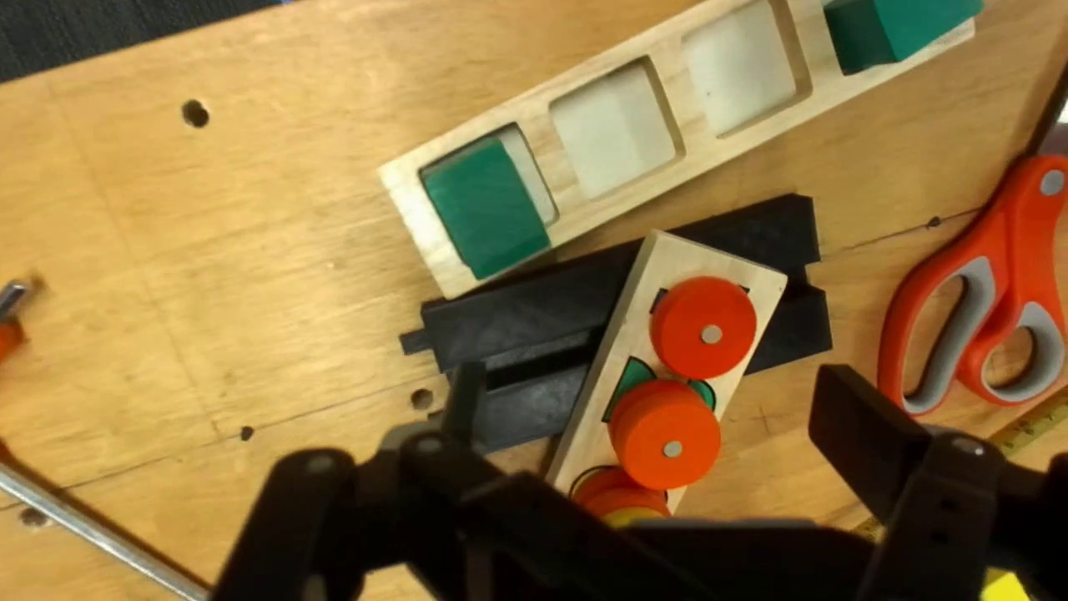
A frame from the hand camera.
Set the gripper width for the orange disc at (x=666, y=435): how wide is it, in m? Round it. About 0.04 meters
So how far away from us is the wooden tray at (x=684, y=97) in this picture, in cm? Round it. About 22 centimeters
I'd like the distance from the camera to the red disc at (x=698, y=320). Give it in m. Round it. About 0.21 meters
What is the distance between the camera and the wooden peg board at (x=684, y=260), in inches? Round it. About 8 inches
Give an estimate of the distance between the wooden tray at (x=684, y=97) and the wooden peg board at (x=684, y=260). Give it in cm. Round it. About 6 centimeters
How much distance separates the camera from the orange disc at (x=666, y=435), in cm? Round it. About 21 centimeters
